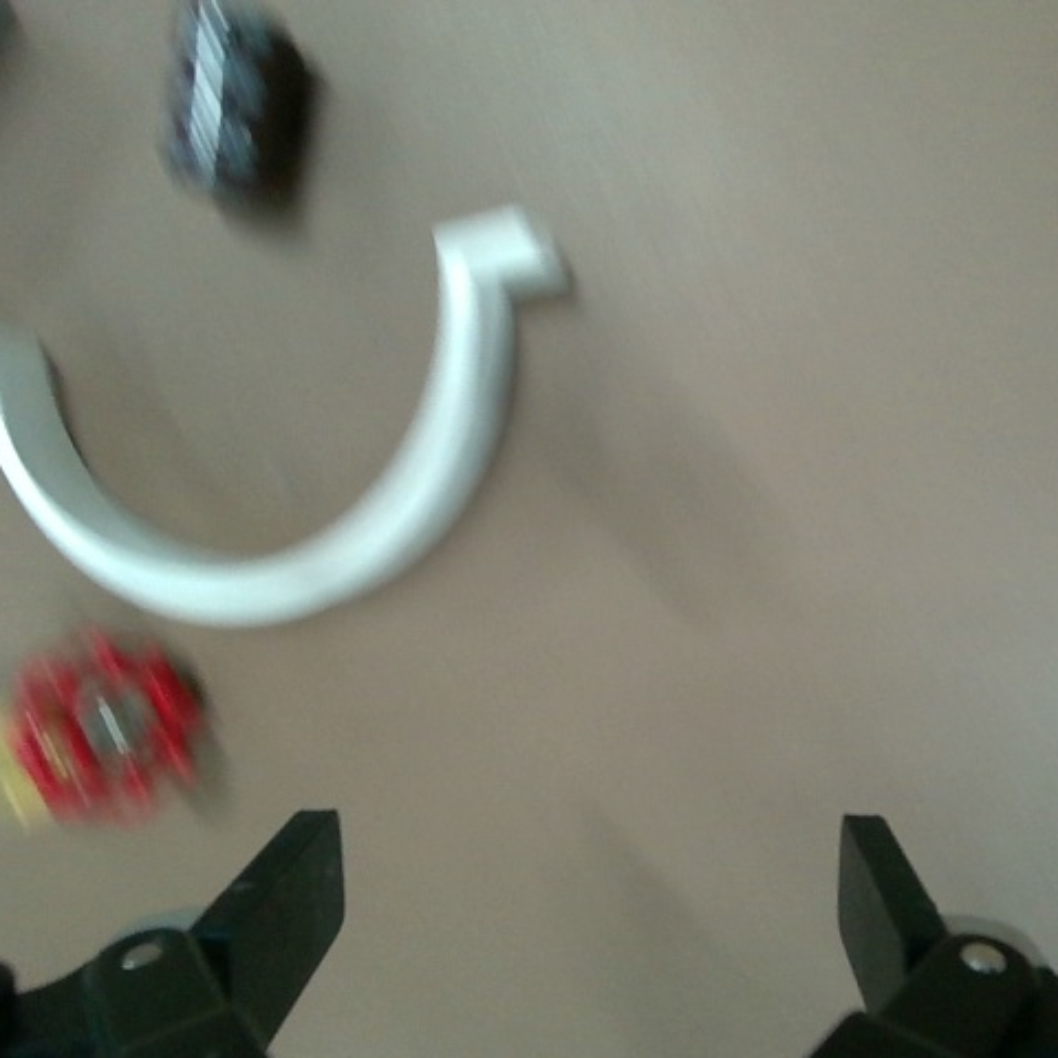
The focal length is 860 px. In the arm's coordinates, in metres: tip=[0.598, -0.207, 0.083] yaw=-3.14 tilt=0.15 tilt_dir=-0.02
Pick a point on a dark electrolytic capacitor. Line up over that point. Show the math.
Dark electrolytic capacitor: at (243, 82)
Going straight down, the gripper lands at: (653, 726)
Gap right in the image ≈ -0.109 m
Gap up in the image ≈ 0.183 m
Image right, in the arm's axes = (cos(yaw), sin(yaw)) = (cos(-3.14), sin(-3.14)) = (-1.000, -0.002)
Image up, in the arm's axes = (-sin(yaw), cos(yaw)) = (0.002, -1.000)
Move = gap right · image right + gap up · image up = -0.109 · (-1.000, -0.002) + 0.183 · (0.002, -1.000) = (0.109, -0.183) m
New position = tip + move = (0.598, -0.207) + (0.109, -0.183) = (0.707, -0.390) m
Length of the move = √(0.109² + (-0.183)²) = 0.213 m
Already lined up (within 0.02 m)? 0.213 ≥ 0.02, so no
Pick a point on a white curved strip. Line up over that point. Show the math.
White curved strip: at (497, 263)
Going straight down, the gripper lands at: (653, 726)
Gap right in the image ≈ -0.039 m
Gap up in the image ≈ 0.131 m
Image right, in the arm's axes = (cos(yaw), sin(yaw)) = (cos(-3.14), sin(-3.14)) = (-1.000, -0.002)
Image up, in the arm's axes = (-sin(yaw), cos(yaw)) = (0.002, -1.000)
Move = gap right · image right + gap up · image up = -0.039 · (-1.000, -0.002) + 0.131 · (0.002, -1.000) = (0.039, -0.131) m
New position = tip + move = (0.598, -0.207) + (0.039, -0.131) = (0.637, -0.338) m
Length of the move = √(0.039² + (-0.131)²) = 0.137 m
Already lined up (within 0.02 m)? 0.137 ≥ 0.02, so no
